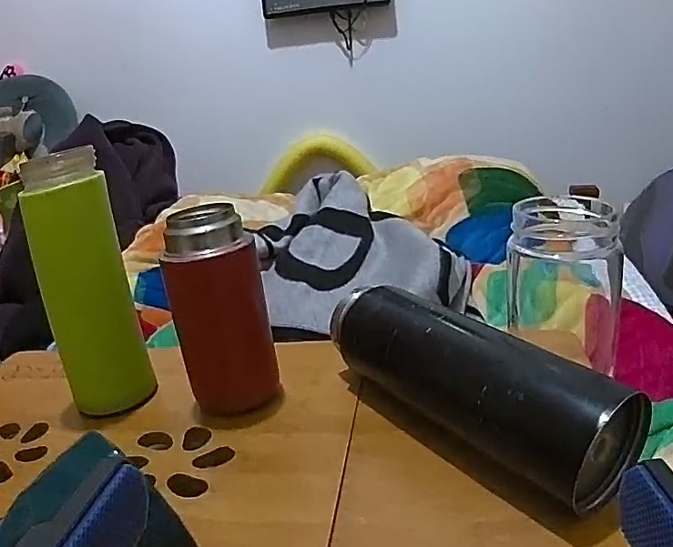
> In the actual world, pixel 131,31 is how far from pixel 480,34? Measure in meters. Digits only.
1.182
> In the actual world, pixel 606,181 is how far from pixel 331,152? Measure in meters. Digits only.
0.957
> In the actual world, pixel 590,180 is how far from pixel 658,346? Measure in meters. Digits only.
1.437
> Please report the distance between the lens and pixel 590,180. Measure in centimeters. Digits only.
179.9
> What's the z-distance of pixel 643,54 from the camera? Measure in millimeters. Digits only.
1599
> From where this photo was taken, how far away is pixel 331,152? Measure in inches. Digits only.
73.0
